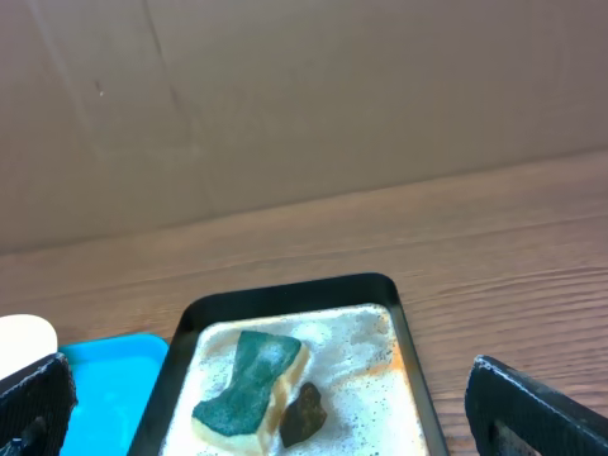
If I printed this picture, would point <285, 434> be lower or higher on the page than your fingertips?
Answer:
lower
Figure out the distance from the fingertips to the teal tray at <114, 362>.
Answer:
34.0 centimeters
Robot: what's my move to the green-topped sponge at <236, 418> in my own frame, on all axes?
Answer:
left by 2.1 centimeters, then down by 15.3 centimeters, then forward by 11.8 centimeters
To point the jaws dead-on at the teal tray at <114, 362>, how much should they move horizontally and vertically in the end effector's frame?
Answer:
left by 14.6 centimeters, then down by 20.8 centimeters
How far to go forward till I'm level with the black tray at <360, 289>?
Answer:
23.7 centimeters
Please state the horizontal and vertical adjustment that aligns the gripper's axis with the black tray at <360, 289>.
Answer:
right by 8.0 centimeters, then down by 13.0 centimeters
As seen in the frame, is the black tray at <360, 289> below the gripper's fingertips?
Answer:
no
